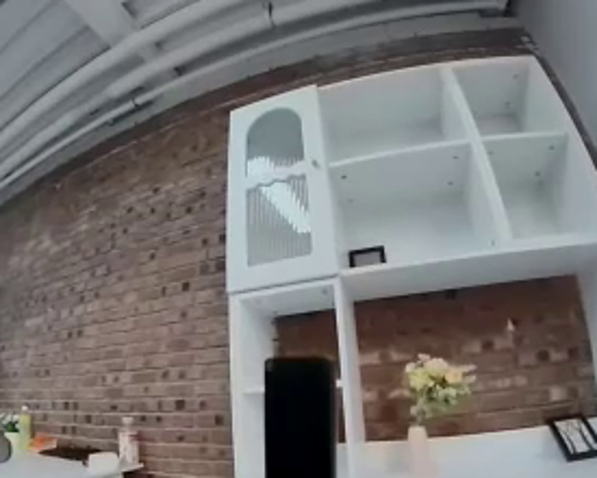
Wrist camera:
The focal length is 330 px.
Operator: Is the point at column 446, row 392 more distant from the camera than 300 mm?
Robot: Yes.
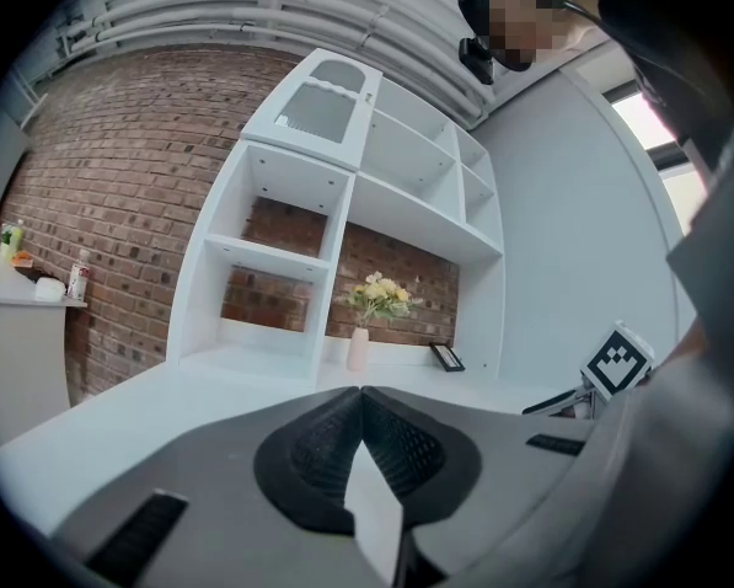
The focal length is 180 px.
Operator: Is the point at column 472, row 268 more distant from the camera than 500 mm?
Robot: Yes.
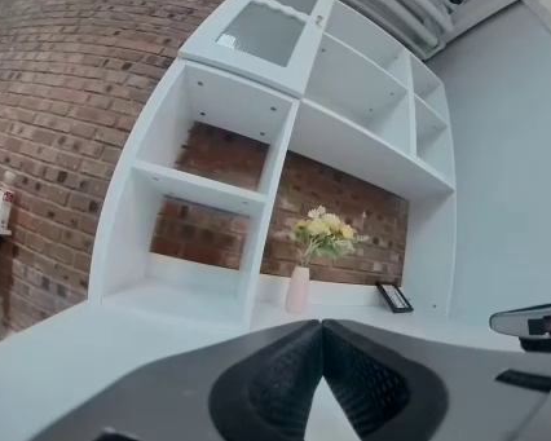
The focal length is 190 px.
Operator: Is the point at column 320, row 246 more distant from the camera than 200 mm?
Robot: Yes.
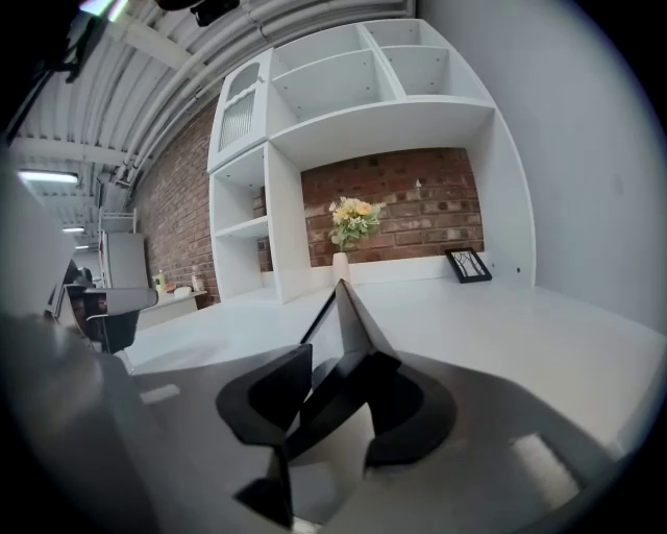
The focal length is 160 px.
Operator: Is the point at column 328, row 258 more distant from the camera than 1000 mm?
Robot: No.
